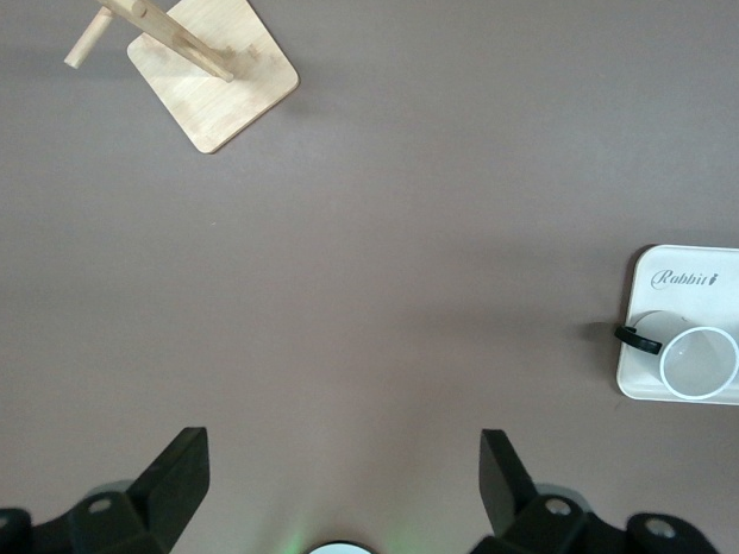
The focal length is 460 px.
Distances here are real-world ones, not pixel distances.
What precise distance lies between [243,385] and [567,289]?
1.567 ft

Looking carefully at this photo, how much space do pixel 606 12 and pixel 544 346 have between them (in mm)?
432

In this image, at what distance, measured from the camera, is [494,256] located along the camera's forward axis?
62.3 cm

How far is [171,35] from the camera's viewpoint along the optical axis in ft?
1.36

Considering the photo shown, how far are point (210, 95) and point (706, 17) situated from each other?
0.62 m

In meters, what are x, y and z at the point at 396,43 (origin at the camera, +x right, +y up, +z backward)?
(0.034, 0.292, -0.574)

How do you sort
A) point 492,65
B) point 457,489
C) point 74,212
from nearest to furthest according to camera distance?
1. point 492,65
2. point 74,212
3. point 457,489

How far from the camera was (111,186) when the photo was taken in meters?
0.62

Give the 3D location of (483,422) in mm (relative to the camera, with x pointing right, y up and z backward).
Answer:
(167, -213, -670)

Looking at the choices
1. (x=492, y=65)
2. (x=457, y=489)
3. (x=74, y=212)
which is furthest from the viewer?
(x=457, y=489)

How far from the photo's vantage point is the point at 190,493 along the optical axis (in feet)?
0.45

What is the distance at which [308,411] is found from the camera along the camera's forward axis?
0.67 m

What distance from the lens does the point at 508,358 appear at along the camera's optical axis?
650mm

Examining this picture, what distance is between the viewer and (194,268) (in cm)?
63.8

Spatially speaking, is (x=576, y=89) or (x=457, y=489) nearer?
(x=576, y=89)

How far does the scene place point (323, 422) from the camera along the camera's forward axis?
0.68m

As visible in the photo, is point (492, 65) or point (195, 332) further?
point (195, 332)

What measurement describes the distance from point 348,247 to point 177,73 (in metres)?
0.31

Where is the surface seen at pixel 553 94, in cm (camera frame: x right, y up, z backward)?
(23.3, 23.1, -58.0)

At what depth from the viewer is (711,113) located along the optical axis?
57.8cm

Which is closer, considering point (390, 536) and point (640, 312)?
point (640, 312)

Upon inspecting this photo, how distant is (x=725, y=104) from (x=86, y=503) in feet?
2.45

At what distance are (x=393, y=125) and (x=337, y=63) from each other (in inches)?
4.07
